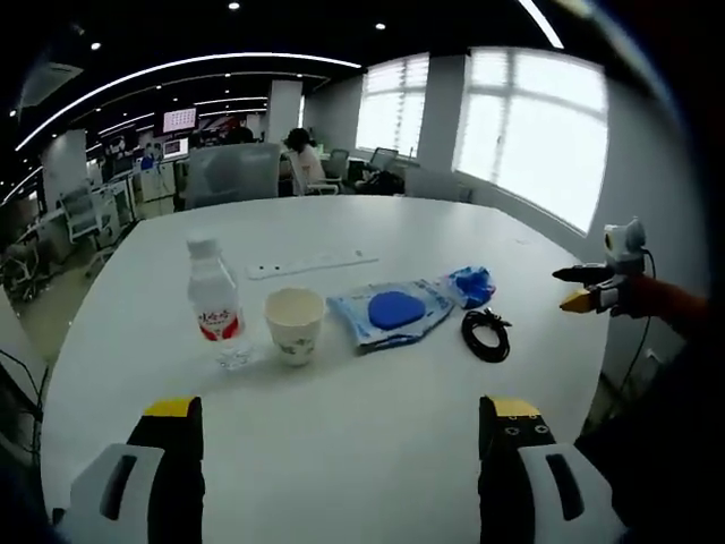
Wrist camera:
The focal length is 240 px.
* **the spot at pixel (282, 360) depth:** 0.299 meters
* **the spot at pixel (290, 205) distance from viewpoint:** 0.836 meters
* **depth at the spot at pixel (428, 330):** 0.372 meters
